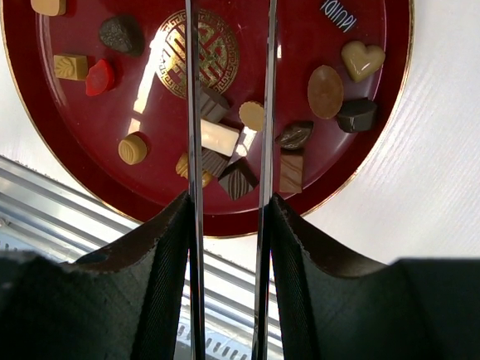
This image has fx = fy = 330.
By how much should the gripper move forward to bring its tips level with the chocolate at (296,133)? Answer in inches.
Roughly 3.7in.
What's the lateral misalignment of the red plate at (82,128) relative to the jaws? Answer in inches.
Close to 5.4in to the left.
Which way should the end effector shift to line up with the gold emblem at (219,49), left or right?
Hmm, left.
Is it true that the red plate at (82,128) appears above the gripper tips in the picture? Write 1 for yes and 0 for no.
1.
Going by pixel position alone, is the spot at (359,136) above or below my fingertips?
In the camera image, the spot at (359,136) is above the fingertips.
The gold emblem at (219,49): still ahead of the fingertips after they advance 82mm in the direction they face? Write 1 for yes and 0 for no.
1
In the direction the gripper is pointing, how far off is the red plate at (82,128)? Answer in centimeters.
That'd be 12.8cm.
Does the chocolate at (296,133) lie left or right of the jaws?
Right, as far as I can tell.
